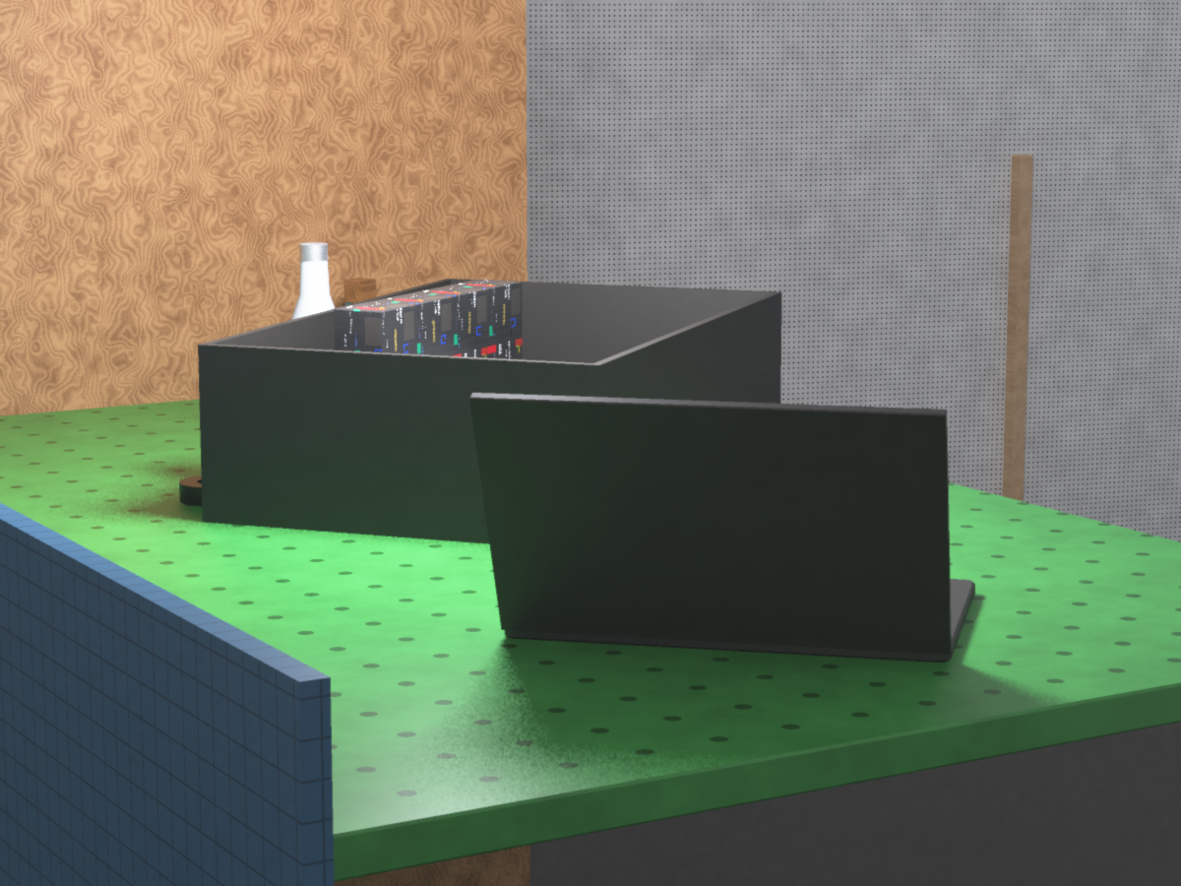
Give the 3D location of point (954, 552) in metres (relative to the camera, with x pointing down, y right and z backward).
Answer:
(0.099, 0.327, -2.344)

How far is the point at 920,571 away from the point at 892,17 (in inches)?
136.77

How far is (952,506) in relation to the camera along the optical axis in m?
2.553

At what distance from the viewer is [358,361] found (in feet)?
7.859

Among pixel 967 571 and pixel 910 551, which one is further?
pixel 967 571

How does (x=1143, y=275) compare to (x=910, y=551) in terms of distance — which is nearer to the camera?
(x=910, y=551)

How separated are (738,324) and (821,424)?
861 mm

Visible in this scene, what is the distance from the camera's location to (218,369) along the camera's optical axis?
2.446 m

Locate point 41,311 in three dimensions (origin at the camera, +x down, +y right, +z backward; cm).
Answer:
(-15.6, -65.1, -309.9)

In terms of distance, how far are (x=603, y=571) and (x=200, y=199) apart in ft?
4.437

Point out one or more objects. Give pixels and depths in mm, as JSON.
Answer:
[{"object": "laptop", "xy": [720, 525], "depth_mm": 1934}]

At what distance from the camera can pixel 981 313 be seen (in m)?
5.404

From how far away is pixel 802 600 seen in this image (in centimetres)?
195.7

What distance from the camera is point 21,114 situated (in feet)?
10.009

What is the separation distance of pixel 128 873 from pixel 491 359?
0.695 m

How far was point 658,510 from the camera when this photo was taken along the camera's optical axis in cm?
193.8

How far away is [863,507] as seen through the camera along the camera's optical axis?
1.899 metres

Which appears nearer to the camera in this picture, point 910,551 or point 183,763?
point 183,763
